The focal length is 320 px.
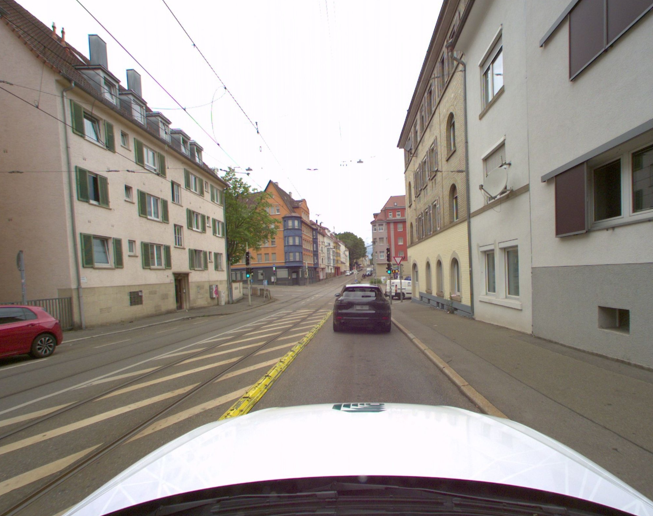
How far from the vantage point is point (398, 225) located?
7798 cm

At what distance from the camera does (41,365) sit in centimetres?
744

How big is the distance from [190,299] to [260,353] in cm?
1841

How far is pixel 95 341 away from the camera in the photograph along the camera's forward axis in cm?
1116

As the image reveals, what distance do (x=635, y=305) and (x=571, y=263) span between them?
162cm

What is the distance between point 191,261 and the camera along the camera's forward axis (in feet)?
79.7

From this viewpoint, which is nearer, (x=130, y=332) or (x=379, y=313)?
(x=379, y=313)

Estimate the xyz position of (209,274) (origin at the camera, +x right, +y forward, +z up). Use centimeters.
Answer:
(-948, 2710, -140)

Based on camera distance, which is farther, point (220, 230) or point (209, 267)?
point (220, 230)

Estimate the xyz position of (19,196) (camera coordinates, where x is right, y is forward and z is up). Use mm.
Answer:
(-12777, 14847, 2452)

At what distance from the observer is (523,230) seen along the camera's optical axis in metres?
7.96

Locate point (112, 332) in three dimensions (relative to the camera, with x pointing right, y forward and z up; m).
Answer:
(-8.60, 13.53, -3.01)

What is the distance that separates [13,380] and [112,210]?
42.3 feet

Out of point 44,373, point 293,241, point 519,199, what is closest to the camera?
point 44,373

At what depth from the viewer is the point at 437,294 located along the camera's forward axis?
16694mm

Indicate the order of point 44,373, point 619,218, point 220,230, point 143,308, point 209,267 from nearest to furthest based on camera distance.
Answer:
point 619,218 < point 44,373 < point 143,308 < point 209,267 < point 220,230

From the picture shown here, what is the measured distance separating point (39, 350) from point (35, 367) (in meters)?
1.88

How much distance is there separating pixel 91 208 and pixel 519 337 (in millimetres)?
18234

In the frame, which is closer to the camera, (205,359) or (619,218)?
(619,218)

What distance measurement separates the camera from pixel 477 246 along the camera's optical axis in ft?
36.3

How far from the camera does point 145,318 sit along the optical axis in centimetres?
1825

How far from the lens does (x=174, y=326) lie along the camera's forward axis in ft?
49.7

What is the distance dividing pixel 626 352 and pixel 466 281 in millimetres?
7821
